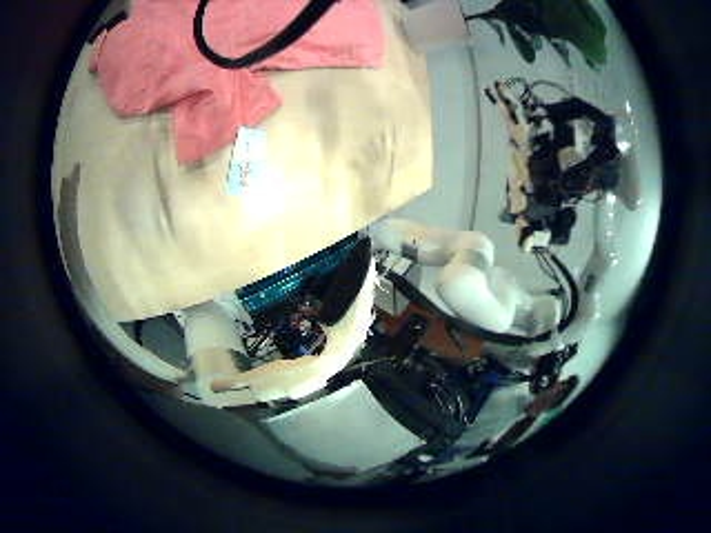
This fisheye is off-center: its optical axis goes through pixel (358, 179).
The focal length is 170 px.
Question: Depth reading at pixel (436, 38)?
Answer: 41.0 cm

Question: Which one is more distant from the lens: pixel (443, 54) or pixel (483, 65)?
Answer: pixel (443, 54)

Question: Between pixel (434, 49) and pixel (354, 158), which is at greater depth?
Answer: pixel (434, 49)

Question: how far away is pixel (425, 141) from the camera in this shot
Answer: 60.4 cm

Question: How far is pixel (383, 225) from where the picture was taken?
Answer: 43.5 cm

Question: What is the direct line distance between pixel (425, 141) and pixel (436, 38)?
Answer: 36.9 cm

